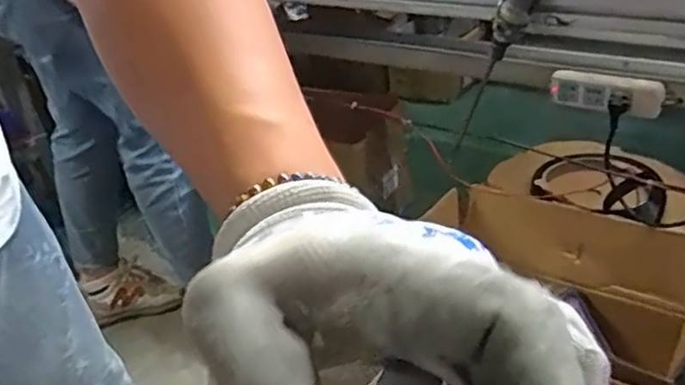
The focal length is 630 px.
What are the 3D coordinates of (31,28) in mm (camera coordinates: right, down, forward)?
(-468, -247, 980)

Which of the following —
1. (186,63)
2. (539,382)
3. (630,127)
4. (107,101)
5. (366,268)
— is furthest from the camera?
(630,127)

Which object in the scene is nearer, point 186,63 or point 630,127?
point 186,63

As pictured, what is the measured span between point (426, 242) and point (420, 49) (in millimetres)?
1066

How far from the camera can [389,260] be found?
0.542ft

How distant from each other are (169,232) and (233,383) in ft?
3.500

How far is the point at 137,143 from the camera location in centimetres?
112.6

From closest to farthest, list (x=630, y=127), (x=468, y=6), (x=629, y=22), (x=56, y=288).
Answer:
(x=56, y=288)
(x=629, y=22)
(x=468, y=6)
(x=630, y=127)

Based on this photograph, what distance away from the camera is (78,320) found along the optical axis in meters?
0.553

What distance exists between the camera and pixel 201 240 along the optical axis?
1190 millimetres

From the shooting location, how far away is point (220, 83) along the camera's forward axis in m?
0.265

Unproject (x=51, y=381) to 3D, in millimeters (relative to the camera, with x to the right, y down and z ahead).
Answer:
(-239, 156, 525)

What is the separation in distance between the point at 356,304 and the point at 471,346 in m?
0.034

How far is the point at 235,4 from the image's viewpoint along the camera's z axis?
0.300m

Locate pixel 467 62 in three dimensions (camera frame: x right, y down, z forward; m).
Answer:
(0.228, -0.235, 1.151)

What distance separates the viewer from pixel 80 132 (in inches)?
48.65

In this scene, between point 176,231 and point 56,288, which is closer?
point 56,288

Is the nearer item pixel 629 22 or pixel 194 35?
pixel 194 35

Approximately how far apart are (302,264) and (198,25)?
0.152 meters

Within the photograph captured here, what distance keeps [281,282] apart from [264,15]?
178 millimetres

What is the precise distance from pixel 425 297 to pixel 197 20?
0.610 ft

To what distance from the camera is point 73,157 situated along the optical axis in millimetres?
1237

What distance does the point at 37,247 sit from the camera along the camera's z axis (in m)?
0.528
